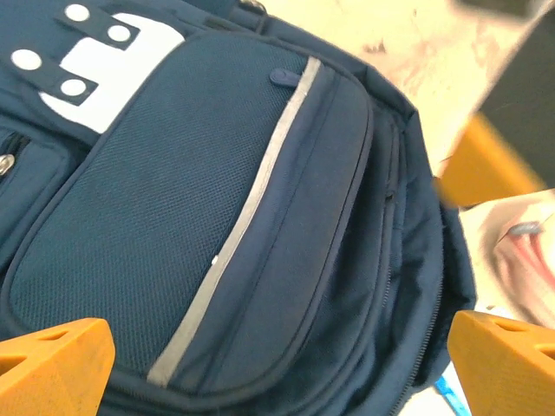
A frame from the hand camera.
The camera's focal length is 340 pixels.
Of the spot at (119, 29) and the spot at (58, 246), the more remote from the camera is the spot at (119, 29).
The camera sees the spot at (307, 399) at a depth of 162 millimetres.
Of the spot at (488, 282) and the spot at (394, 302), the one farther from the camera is the spot at (488, 282).
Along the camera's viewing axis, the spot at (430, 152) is 328 millimetres out.
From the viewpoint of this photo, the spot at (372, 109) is 242 millimetres away.
